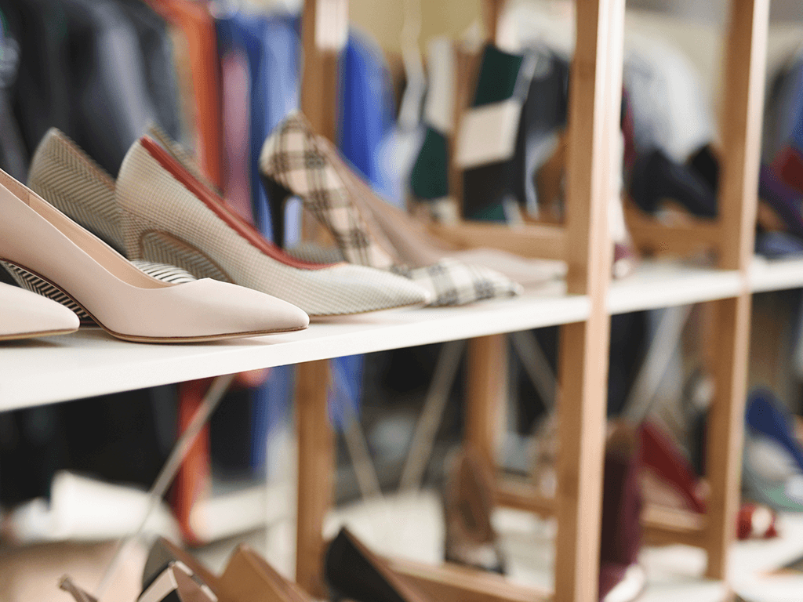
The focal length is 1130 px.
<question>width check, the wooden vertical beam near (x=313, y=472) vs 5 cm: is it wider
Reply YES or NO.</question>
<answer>NO.</answer>
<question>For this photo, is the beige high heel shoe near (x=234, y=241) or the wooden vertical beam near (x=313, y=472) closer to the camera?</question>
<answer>The beige high heel shoe.</answer>
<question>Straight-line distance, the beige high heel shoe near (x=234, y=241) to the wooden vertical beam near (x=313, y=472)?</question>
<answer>37.0 cm.</answer>
